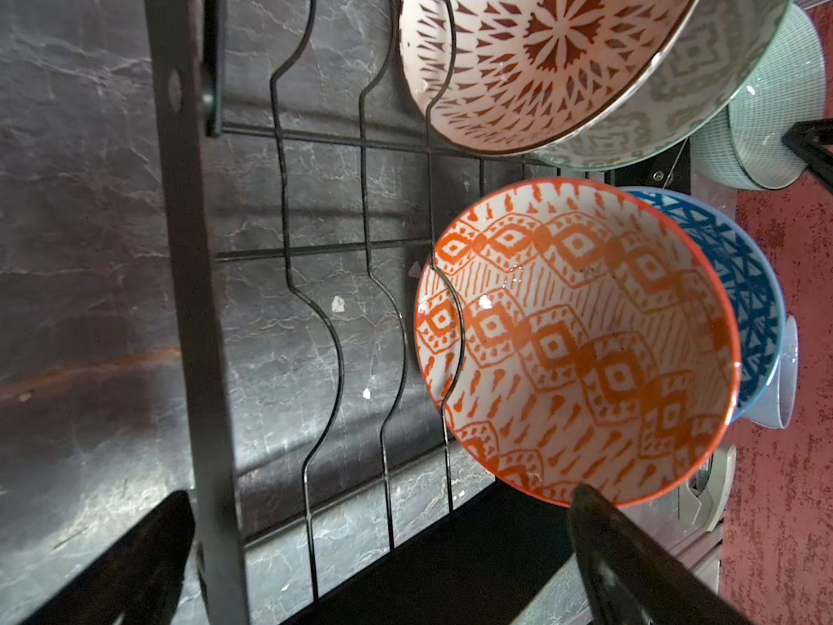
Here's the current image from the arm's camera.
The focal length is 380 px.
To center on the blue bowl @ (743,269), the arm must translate right.
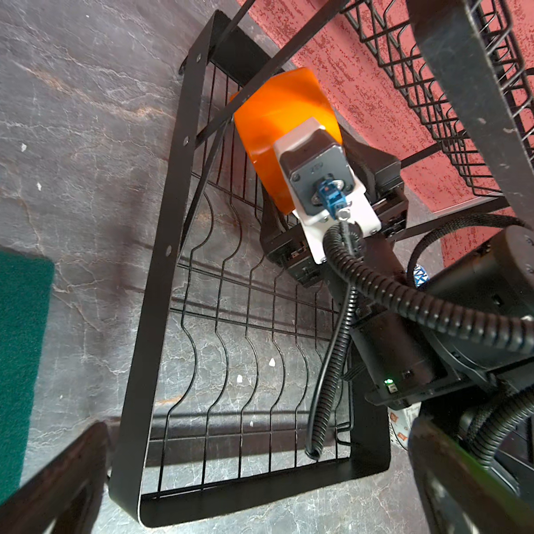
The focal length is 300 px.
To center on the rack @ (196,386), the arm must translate left.
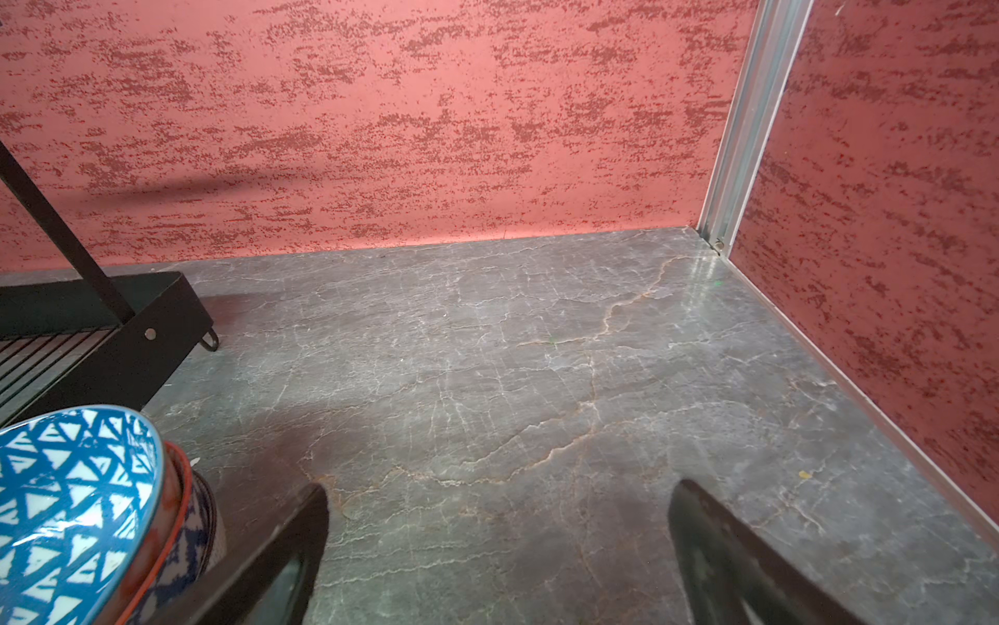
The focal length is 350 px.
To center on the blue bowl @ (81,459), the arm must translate left.
